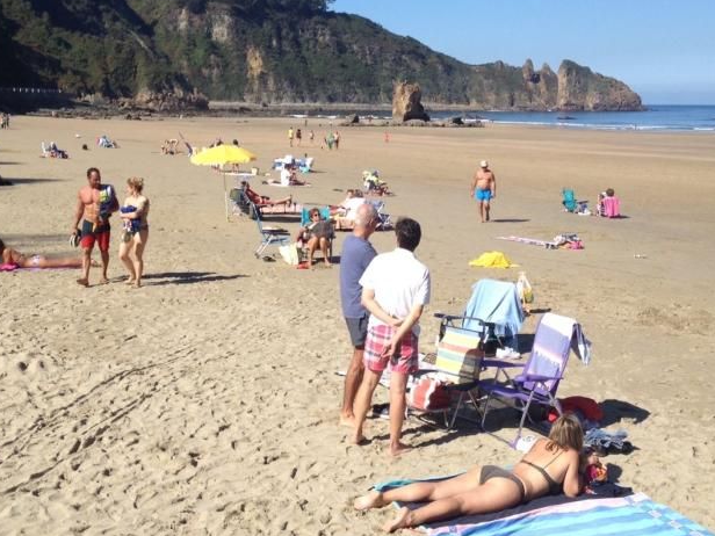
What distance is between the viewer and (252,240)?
44.3 feet

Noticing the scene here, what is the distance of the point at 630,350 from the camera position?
8.01 metres

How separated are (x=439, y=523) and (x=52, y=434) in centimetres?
274

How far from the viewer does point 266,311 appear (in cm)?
906

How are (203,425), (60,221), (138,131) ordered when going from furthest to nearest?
(138,131), (60,221), (203,425)

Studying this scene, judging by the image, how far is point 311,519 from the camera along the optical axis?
461cm

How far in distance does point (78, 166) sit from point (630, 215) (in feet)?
52.8

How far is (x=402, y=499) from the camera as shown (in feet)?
15.1

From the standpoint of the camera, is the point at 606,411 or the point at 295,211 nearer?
the point at 606,411

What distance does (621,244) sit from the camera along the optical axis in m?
14.4

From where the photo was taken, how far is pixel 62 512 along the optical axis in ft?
15.0

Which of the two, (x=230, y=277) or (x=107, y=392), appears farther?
(x=230, y=277)

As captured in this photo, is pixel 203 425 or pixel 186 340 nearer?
pixel 203 425

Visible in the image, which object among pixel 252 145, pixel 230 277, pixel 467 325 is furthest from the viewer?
pixel 252 145

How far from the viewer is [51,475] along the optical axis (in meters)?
5.01

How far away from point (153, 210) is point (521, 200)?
9324mm

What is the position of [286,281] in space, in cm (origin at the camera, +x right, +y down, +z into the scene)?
(-93, 17, 1062)

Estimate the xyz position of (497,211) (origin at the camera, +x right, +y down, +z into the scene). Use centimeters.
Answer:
(313, -127, 1819)

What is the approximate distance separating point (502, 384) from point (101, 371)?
329 cm

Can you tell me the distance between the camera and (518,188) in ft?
76.9

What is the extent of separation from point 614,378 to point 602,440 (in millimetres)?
1740

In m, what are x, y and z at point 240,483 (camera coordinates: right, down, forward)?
(-0.70, 1.29, 5.00)

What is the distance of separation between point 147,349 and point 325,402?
6.74 feet
